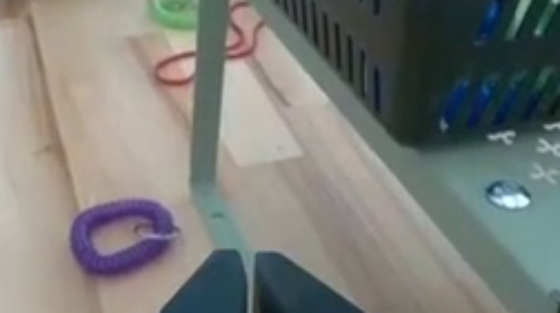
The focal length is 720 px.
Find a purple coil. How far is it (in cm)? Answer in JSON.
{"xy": [138, 209], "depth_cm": 37.7}
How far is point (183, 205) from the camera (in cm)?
38.7
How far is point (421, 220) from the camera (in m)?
0.372
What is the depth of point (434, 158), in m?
0.162
